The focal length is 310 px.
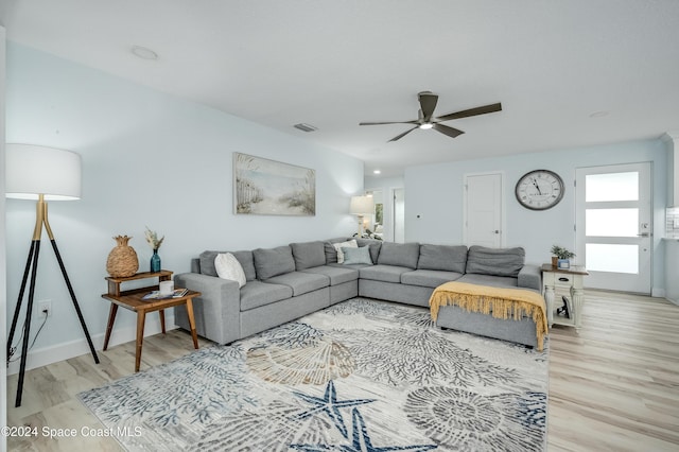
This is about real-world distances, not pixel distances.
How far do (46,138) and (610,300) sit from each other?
6.95 meters

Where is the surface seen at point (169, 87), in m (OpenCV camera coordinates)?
(-1.71, -1.39, 3.08)

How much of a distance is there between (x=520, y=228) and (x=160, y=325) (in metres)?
6.07

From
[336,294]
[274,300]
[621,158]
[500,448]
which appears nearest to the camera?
[500,448]

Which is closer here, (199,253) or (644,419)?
(644,419)

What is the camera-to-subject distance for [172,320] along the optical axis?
3.29m

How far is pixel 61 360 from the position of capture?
8.29 ft

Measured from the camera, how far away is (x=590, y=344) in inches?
116

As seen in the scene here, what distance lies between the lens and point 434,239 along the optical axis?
691cm

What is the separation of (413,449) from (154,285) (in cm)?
276

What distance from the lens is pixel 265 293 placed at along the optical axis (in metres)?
3.15

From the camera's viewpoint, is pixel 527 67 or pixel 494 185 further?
pixel 494 185

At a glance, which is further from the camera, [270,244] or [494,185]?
[494,185]

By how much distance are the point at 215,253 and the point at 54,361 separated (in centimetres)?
154

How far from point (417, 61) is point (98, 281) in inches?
133

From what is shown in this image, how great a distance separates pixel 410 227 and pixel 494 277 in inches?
129

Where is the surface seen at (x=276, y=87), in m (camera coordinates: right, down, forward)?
(-0.63, -1.38, 3.06)

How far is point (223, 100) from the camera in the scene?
3.42 metres

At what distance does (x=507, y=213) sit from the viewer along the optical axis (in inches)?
238

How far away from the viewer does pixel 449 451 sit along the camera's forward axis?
1.56 m

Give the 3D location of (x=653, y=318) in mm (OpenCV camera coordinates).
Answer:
(3804, 1126, 3729)

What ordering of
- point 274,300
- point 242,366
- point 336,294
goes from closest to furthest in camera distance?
point 242,366 → point 274,300 → point 336,294

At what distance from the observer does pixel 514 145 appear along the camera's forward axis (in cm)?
524
